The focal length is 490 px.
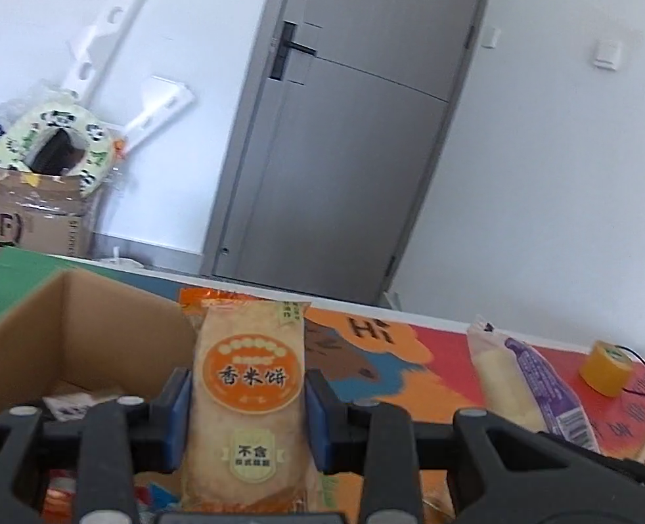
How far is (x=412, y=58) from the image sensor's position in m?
1.835

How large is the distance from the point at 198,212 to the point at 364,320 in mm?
1466

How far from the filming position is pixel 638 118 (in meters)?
1.026

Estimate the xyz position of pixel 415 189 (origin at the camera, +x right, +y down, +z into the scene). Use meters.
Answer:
(0.406, -0.311, 2.084)

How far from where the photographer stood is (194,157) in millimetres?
1814

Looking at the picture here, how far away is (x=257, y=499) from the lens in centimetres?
11.3

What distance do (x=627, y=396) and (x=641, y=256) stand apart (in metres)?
0.510

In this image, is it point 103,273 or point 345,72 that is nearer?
point 103,273

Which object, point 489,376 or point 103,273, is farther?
point 103,273

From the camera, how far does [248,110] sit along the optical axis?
70.12 inches

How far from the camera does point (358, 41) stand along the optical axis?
1.761 metres

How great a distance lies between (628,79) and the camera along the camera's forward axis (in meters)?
1.057

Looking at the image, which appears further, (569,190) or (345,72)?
(345,72)

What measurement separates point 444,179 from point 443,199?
0.090 m

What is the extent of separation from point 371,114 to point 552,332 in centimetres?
111.0

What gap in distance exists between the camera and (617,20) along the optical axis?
3.550ft

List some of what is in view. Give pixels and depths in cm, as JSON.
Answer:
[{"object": "grey door", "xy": [359, 87], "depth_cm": 184.2}, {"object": "orange rice-cracker packet", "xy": [245, 404], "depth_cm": 12.5}, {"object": "open cardboard box", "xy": [5, 343], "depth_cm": 22.2}]

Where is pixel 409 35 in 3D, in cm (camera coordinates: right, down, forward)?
(37.1, -89.4, 179.2)
